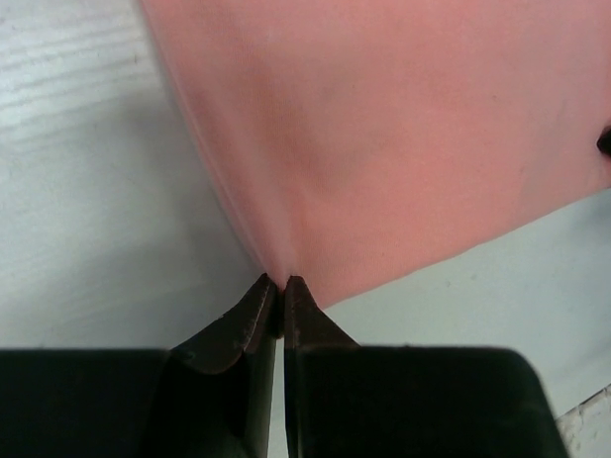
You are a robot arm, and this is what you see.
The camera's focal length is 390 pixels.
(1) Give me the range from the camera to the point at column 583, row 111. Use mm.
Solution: It's about 202 millimetres away.
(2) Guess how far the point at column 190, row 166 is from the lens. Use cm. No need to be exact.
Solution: Roughly 13 centimetres from the viewpoint.
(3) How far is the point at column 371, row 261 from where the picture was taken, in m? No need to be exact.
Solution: 0.17 metres or so.
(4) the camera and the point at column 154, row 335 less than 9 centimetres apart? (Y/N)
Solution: N
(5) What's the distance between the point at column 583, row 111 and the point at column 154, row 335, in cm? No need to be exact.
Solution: I'd say 23 centimetres.
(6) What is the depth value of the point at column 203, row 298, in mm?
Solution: Its depth is about 144 millimetres.
